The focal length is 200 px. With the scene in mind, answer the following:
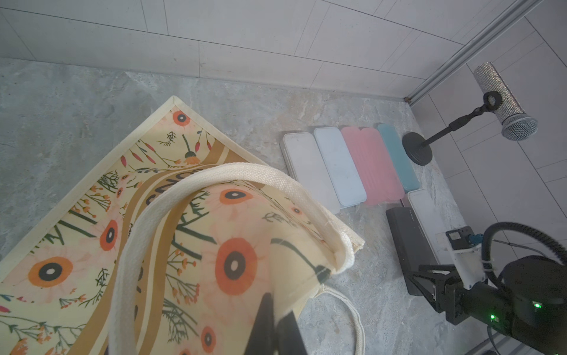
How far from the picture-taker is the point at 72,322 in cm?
24.4

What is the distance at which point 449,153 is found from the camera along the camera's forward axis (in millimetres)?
703

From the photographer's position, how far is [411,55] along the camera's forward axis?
59.6 centimetres

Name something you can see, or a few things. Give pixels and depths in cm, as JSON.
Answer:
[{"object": "black pencil case", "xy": [411, 245], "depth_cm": 49.5}, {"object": "canvas bag", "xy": [214, 245], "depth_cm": 14.1}]

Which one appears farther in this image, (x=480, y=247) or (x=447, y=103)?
(x=447, y=103)

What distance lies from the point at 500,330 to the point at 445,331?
0.216 meters

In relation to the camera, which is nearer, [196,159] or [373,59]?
[196,159]

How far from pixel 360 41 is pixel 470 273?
53.3 cm

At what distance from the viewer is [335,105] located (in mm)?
608

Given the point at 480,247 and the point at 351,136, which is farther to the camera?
the point at 351,136

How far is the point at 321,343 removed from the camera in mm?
364

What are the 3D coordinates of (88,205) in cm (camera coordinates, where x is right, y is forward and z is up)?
(-28.4, 29.9, -2.6)

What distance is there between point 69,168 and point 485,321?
0.714m

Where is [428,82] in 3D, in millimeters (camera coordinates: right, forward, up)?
(549, 708, 350)

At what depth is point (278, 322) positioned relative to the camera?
0.242 feet

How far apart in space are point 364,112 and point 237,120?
0.428 meters

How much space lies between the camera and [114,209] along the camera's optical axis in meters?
0.302

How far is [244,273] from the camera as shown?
0.125 m
